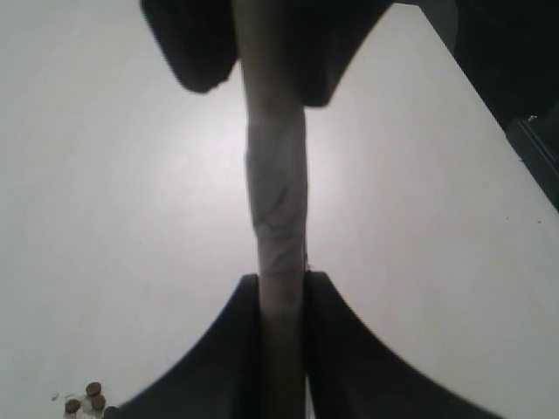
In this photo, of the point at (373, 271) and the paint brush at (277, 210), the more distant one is the point at (373, 271).
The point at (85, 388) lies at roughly 0.25 meters from the camera.
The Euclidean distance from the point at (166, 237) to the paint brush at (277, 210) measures 0.26 meters.
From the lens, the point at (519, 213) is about 0.41 meters away.
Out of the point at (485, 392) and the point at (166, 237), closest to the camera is the point at (485, 392).
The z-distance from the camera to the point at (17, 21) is 0.56 meters.
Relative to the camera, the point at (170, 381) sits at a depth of 0.07 meters.
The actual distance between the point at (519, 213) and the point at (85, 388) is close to 0.39 meters.
